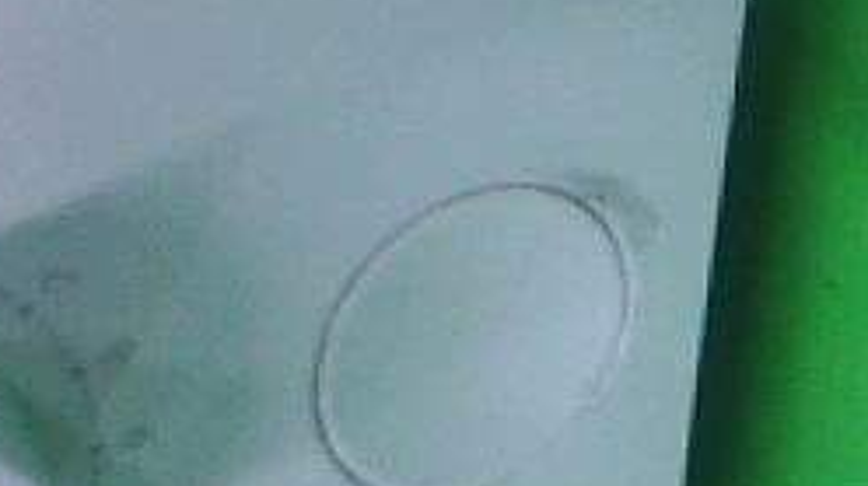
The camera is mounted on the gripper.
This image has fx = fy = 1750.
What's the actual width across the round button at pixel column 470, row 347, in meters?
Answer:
~0.034 meters.
